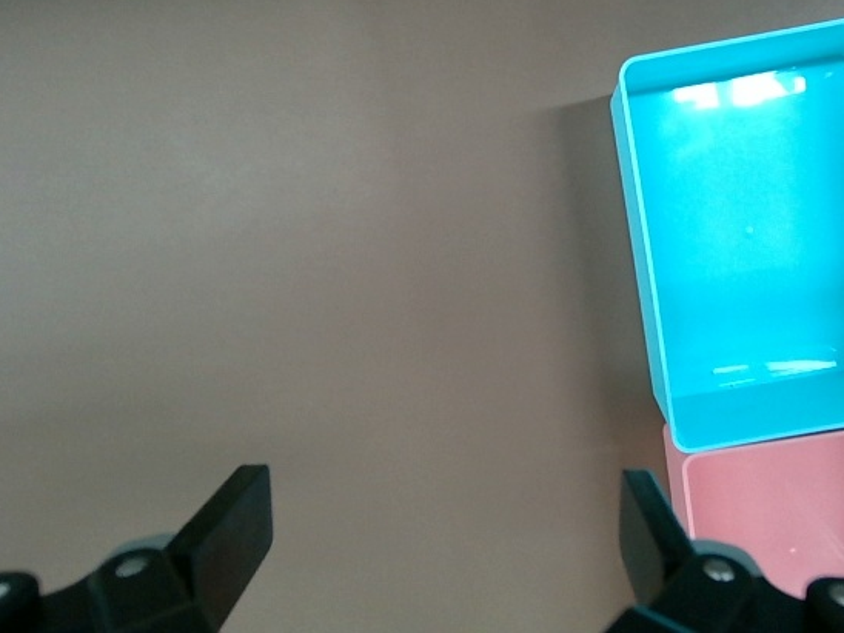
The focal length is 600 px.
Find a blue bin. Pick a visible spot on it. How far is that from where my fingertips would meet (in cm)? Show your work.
Where the fingertips would meet: at (451, 482), depth ≈ 16.4 cm
Blue bin: at (783, 154), depth ≈ 56.8 cm
Forward = object depth - fingertip depth = 56.8 - 16.4 = 40.4 cm
Right of the fingertips ≈ 29.1 cm
Down from the fingertips ≈ -16.6 cm
Straight-line distance = sqrt(forward^2 + right^2 + down^2) = sqrt(40.4^2 + 29.1^2 + (-16.6)^2) = 52.5 cm
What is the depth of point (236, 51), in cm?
56.9
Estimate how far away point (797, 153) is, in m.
0.567
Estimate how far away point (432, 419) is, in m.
0.601
